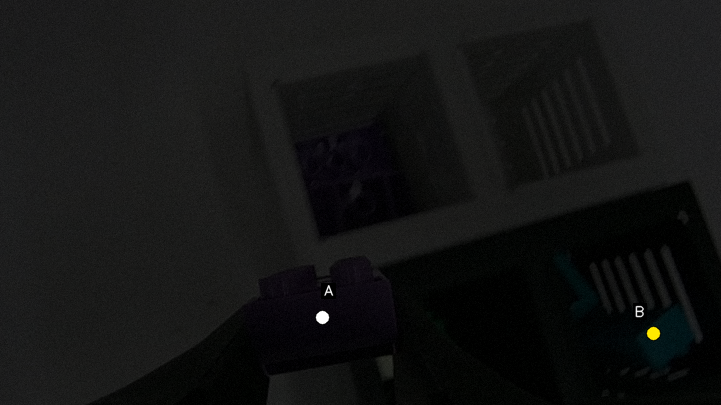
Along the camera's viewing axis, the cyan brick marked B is 10 inches out.
